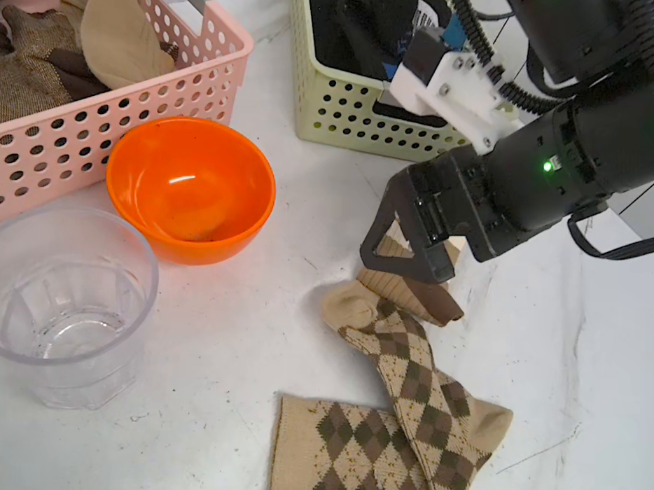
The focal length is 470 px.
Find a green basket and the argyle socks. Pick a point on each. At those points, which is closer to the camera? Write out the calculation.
Green basket: pixel (330, 105), depth ≈ 42.3 cm
Argyle socks: pixel (359, 467), depth ≈ 30.5 cm
Comparison: 30.5 < 42.3
Closer: argyle socks
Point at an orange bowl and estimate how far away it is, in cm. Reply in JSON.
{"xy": [190, 184], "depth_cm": 36.3}
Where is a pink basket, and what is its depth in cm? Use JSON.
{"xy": [241, 47], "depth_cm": 36.4}
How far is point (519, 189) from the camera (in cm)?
27.5
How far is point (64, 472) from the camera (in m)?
0.26
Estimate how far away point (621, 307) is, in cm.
47.4
